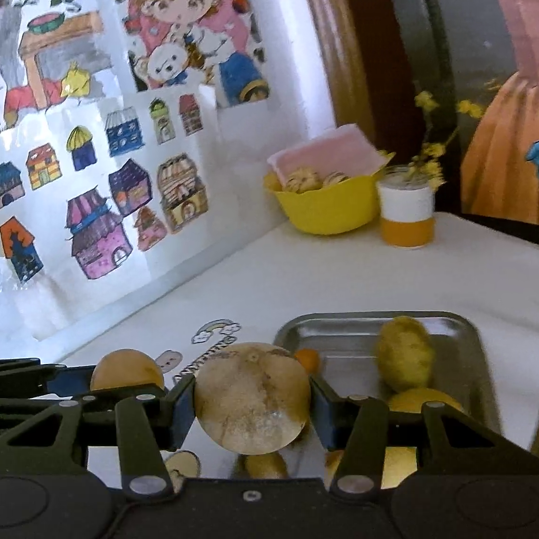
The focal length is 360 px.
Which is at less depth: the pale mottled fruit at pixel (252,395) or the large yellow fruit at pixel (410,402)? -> pale mottled fruit
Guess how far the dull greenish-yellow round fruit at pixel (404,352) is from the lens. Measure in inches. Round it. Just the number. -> 10
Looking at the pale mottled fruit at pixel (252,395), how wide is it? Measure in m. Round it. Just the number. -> 0.04
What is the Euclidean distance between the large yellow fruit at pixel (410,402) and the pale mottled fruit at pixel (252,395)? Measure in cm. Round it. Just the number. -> 14
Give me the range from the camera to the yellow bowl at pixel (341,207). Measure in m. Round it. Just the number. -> 0.49
